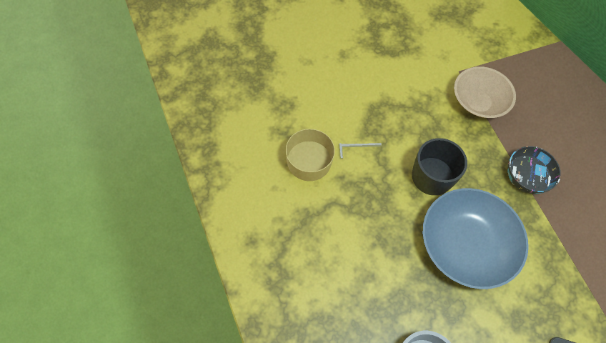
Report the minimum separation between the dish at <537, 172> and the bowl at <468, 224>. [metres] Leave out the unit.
0.043
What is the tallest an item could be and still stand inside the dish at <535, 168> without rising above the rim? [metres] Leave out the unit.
0.018
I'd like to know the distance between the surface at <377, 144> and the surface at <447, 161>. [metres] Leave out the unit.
0.106
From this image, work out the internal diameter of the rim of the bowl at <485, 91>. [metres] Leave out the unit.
0.088
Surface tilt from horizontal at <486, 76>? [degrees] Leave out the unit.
50
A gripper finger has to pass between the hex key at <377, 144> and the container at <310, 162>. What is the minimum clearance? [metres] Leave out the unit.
0.013
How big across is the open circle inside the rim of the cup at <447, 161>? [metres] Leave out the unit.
0.063
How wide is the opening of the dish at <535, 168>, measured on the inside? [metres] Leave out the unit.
0.071
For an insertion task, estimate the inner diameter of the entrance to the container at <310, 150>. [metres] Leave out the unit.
0.069
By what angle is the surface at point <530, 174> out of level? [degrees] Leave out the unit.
0
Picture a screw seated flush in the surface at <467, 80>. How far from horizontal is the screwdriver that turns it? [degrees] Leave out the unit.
42
